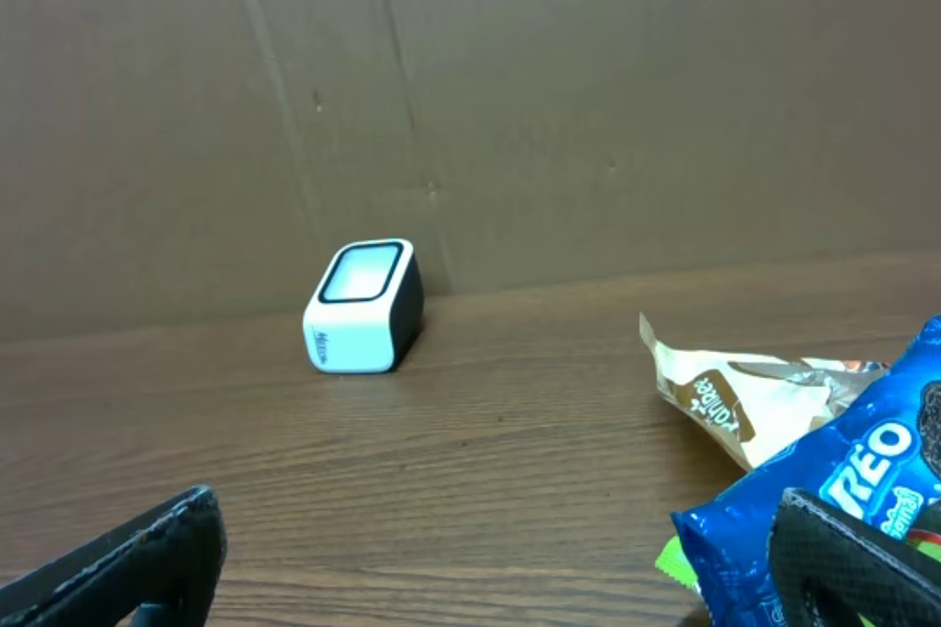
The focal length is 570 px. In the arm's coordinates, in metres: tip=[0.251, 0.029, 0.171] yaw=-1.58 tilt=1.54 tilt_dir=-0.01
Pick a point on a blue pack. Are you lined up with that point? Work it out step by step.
Blue pack: at (861, 474)
Spot straight below the gripper: below the picture
Error right in the picture ≈ 0.126 m
Error up in the picture ≈ 0.097 m
Picture right, in the arm's axes = (cos(yaw), sin(yaw)) = (cos(-1.58), sin(-1.58)) = (-0.009, -1.000)
Picture up, in the arm's axes = (-sin(yaw), cos(yaw)) = (1.000, -0.009)
Move = error right × picture right + error up × picture up = 0.126 × (-0.009, -1.000) + 0.097 × (1.000, -0.009) = (0.096, -0.127) m
New position = tip + move = (0.251, 0.029) + (0.096, -0.127) = (0.347, -0.098) m
Distance to move = √(0.096² + (-0.127)²) = 0.159 m
Lined up (within 0.02 m)? 0.159 ≥ 0.02, so no
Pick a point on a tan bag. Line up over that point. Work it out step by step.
Tan bag: at (720, 392)
Spot straight below the gripper: below the picture
Error right in the picture ≈ 0.112 m
Error up in the picture ≈ 0.209 m
Picture right, in the arm's axes = (cos(yaw), sin(yaw)) = (cos(-1.58), sin(-1.58)) = (-0.009, -1.000)
Picture up, in the arm's axes = (-sin(yaw), cos(yaw)) = (1.000, -0.009)
Move = error right × picture right + error up × picture up = 0.112 × (-0.009, -1.000) + 0.209 × (1.000, -0.009) = (0.208, -0.114) m
New position = tip + move = (0.251, 0.029) + (0.208, -0.114) = (0.459, -0.085) m
Distance to move = √(0.208² + (-0.114)²) = 0.237 m
Lined up already (within 0.02 m)? 0.237 ≥ 0.02, so no
